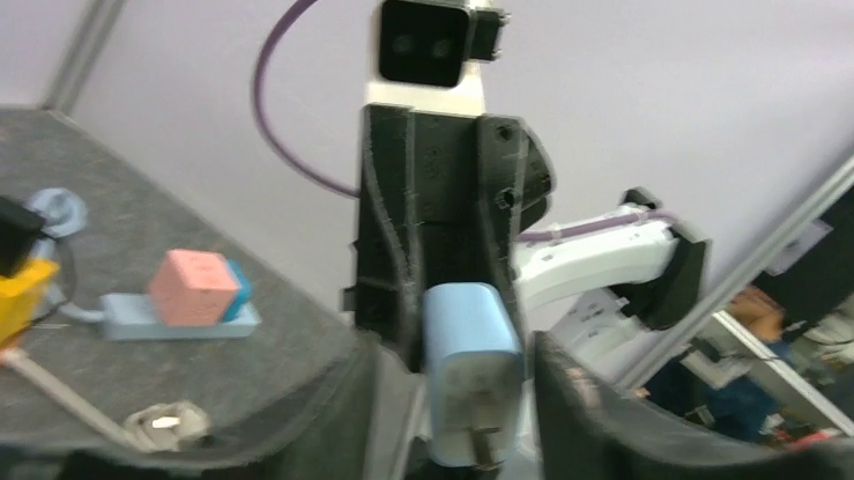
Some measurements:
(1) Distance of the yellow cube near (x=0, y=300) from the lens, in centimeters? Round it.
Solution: 35 cm
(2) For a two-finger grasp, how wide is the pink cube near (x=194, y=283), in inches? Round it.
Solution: 4 in
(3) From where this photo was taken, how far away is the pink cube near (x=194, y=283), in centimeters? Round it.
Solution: 51 cm
